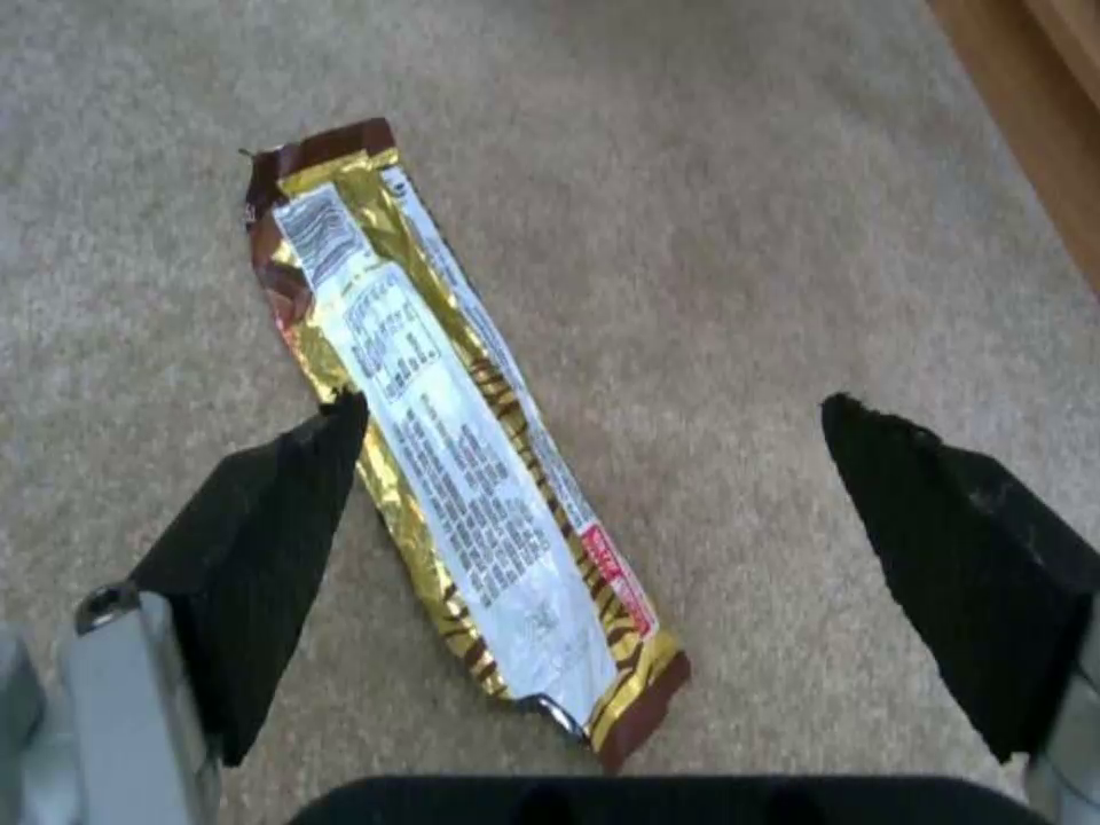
Please work out how wide the wrapper is. 0.065 metres
distance camera the wrapper 0.187 metres
